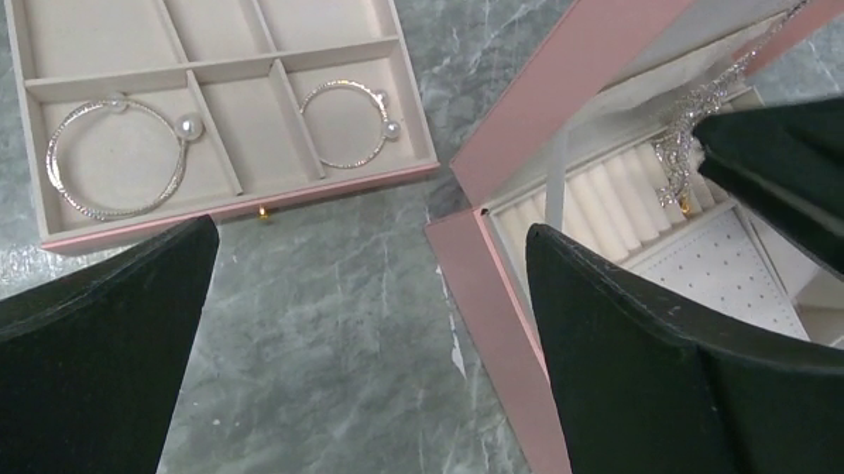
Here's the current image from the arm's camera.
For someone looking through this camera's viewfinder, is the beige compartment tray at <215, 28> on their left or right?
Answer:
Left
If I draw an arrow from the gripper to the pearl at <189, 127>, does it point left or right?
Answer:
Left
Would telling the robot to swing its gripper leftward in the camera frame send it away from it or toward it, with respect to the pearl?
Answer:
Toward it
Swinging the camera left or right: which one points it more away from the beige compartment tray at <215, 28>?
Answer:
Right
